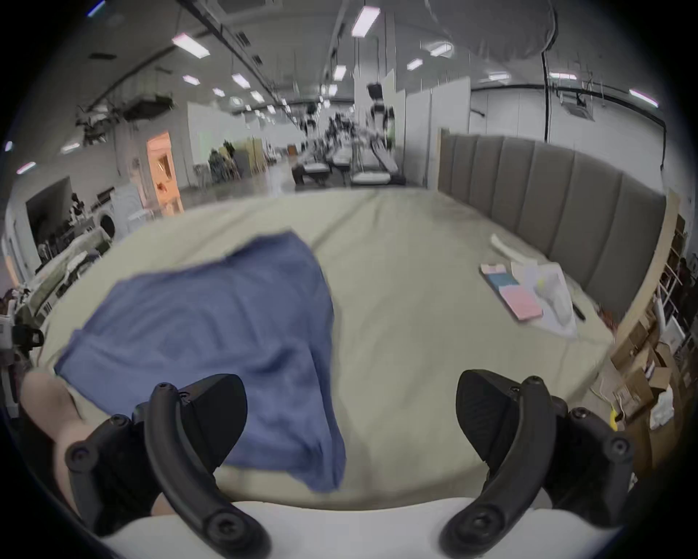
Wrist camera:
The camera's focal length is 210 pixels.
<question>For pixel column 383, row 153 and pixel column 195, row 198, which is farther from the camera?</question>
<answer>pixel column 195, row 198</answer>
<question>depth from camera for pixel column 340, row 451
Roughly is fine. Write numbers in words.</question>
<answer>fourteen centimetres</answer>
<question>How much farther into the scene does pixel column 285, row 162 lie than pixel column 403, row 377? Roughly is fine. Write numbers in words.</question>
<answer>six hundred fifty-four centimetres</answer>
<question>Tell me the distance from the camera to pixel column 404, row 167. Roughly is fine. Write numbers in words.</question>
<answer>three hundred ninety-one centimetres</answer>
<question>What's the depth to pixel column 404, row 173? Roughly is fine. Write numbers in words.</question>
<answer>three hundred ninety-one centimetres</answer>
